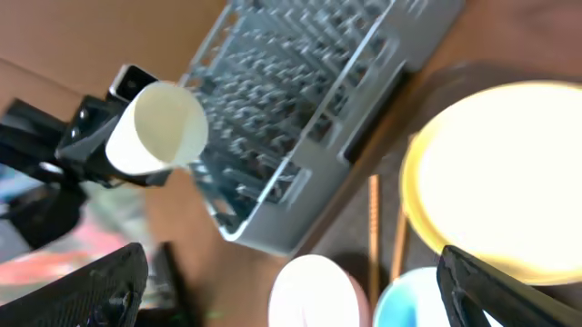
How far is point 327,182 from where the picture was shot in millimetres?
396

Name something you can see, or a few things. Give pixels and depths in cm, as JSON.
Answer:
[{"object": "rack", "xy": [300, 100], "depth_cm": 50.8}]

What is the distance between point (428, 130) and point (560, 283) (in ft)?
0.578

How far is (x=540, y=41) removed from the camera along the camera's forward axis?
30.7 cm

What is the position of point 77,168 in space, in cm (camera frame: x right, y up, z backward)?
(-20.6, -0.6, -28.6)

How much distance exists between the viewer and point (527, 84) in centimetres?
28.3

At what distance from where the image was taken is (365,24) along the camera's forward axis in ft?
1.529

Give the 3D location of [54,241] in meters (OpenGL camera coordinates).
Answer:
(-0.275, -0.093, -0.342)

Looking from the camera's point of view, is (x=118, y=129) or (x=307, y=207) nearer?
(x=118, y=129)

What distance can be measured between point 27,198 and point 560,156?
1.751 feet

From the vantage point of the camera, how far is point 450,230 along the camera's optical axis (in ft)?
0.966

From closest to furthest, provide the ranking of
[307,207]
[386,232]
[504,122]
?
[504,122] < [386,232] < [307,207]

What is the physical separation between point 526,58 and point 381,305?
0.975 ft

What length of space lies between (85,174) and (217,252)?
28.9 cm

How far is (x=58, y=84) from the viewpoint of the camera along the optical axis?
2.361 ft

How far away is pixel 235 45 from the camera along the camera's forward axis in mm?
702

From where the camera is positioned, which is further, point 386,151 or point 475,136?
point 386,151

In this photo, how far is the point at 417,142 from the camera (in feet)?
1.103
